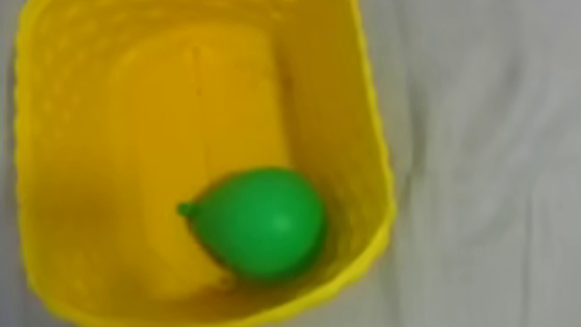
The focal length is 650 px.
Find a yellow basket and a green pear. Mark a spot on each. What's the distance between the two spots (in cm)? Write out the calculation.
Yellow basket: at (66, 88), depth ≈ 38.2 cm
Green pear: at (260, 225), depth ≈ 37.7 cm
Difference in the image plane ≈ 14.7 cm
Depth difference = 38.2 - 37.7 = 0.5 cm
Straight-line distance = sqrt(difference in the image plane^2 + depth difference^2) = sqrt(14.7^2 + 0.5^2) = 14.7 cm
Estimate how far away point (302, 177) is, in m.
0.400
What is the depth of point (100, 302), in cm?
34.8
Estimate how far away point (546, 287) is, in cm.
42.3
